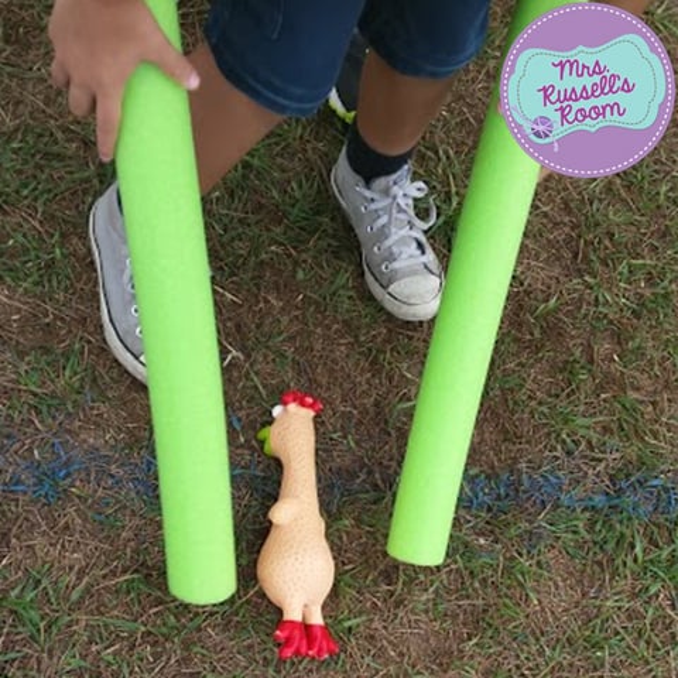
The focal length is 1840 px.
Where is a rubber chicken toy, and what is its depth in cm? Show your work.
Position in the image: (297, 533)
Edges: (291, 391), (302, 654)
Apparent span = sqrt((302 - 291)**2 + (654 - 391)**2) = 263 px
Physical span ~ 25.6 cm
Depth = focal length * physical span / apparent span = 1840 * 25.6 / 263 = 179.1 cm
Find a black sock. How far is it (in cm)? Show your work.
Position in the image: (372, 157)
Edges: (346, 147), (399, 168)
Apparent span = sqrt((399 - 346)**2 + (168 - 147)**2) = 57 px
Physical span ~ 6.1 cm
Depth = focal length * physical span / apparent span = 1840 * 6.1 / 57 = 196.9 cm
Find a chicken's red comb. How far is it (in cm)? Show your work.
Position in the image: (301, 400)
Edges: (283, 396), (321, 406)
Apparent span = sqrt((321 - 283)**2 + (406 - 396)**2) = 39 px
Physical span ~ 4.1 cm
Depth = focal length * physical span / apparent span = 1840 * 4.1 / 39 = 193.4 cm
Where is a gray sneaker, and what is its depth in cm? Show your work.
Position in the image: (116, 284)
Edges: (102, 195), (133, 376)
Apparent span = sqrt((133 - 102)**2 + (376 - 195)**2) = 184 px
Physical span ~ 19.1 cm
Depth = focal length * physical span / apparent span = 1840 * 19.1 / 184 = 191.0 cm
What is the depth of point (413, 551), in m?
1.818
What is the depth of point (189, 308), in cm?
164.5
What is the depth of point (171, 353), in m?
1.660
